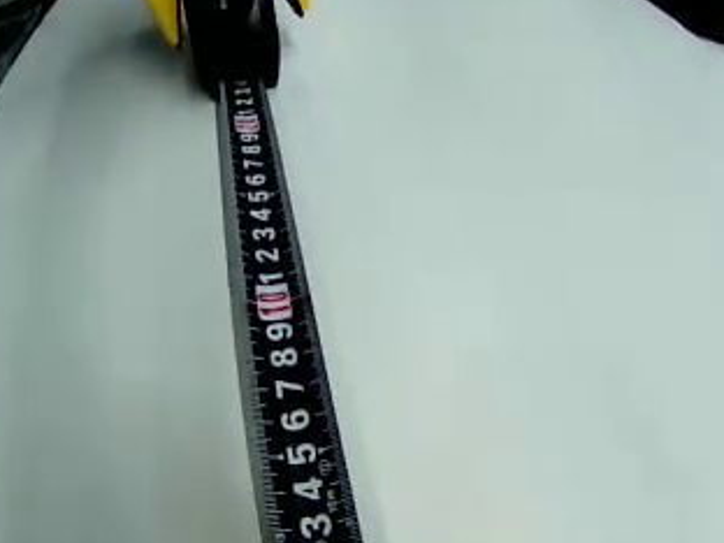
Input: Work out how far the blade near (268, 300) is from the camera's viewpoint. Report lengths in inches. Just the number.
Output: 6.3
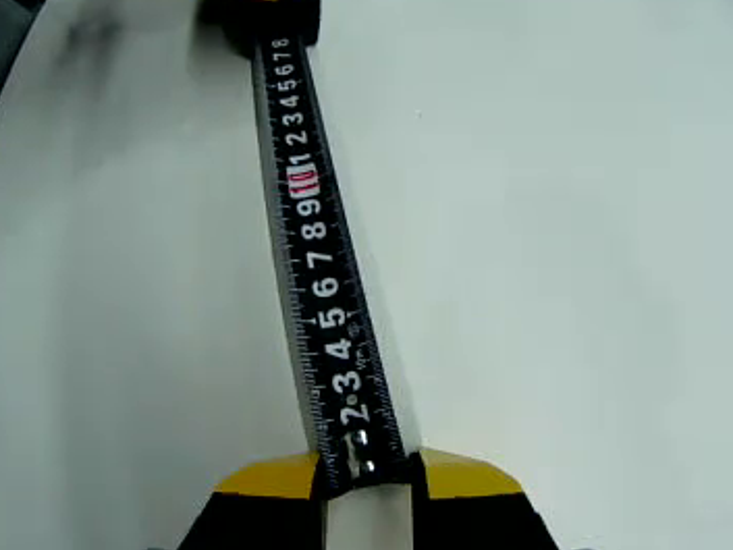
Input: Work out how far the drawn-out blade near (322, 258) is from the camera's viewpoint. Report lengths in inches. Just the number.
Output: 5.5
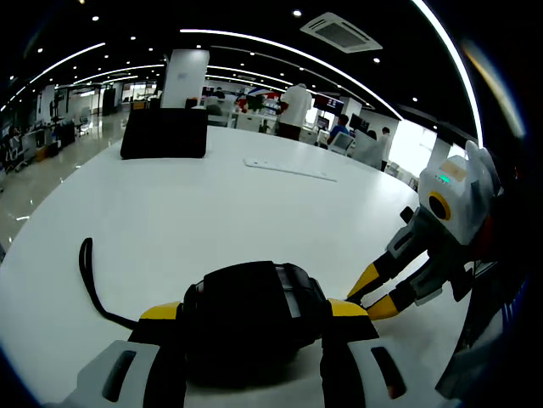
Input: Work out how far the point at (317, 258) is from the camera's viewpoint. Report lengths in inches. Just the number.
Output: 8.8
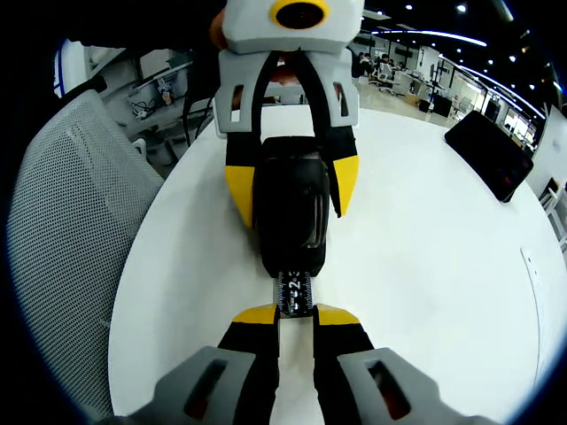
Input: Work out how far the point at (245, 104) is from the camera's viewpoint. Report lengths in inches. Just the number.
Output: 4.1
